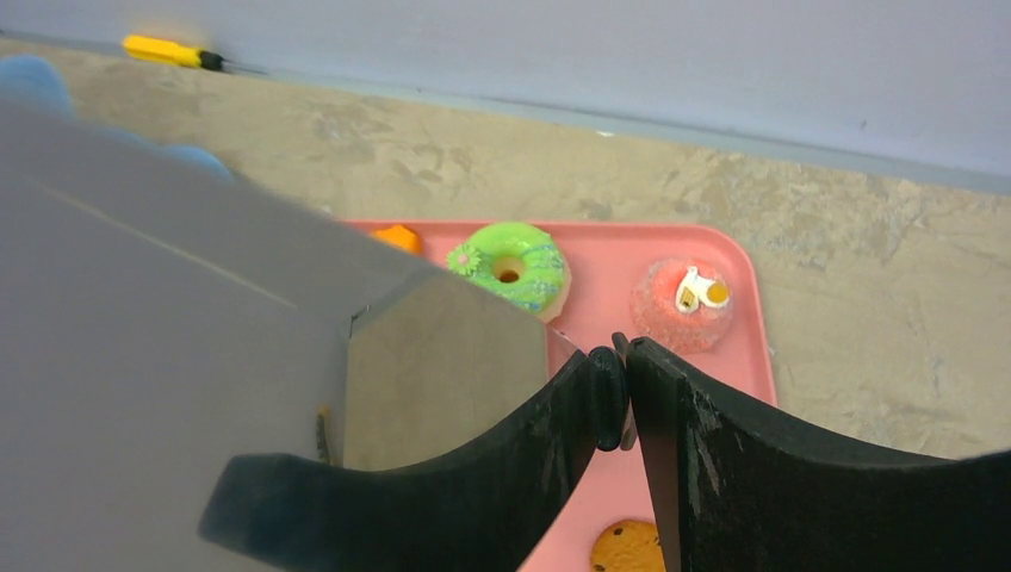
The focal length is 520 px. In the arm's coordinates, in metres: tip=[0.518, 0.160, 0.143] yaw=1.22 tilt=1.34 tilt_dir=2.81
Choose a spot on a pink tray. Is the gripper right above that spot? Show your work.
Pink tray: pixel (612, 250)
Where the gripper would land: (529, 436)
Error right in the picture ≈ 0.052 m
Error up in the picture ≈ 0.113 m
Picture right, in the arm's axes = (cos(yaw), sin(yaw)) = (cos(1.22), sin(1.22)) = (0.344, 0.939)
Picture up, in the arm's axes = (-sin(yaw), cos(yaw)) = (-0.939, 0.344)
Move = error right · picture right + error up · picture up = 0.052 · (0.344, 0.939) + 0.113 · (-0.939, 0.344) = (-0.088, 0.088) m
New position = tip + move = (0.518, 0.160) + (-0.088, 0.088) = (0.430, 0.248) m
Distance to move = √((-0.088)² + 0.088²) = 0.124 m
Lined up (within 0.02 m)? 0.124 ≥ 0.02, so no
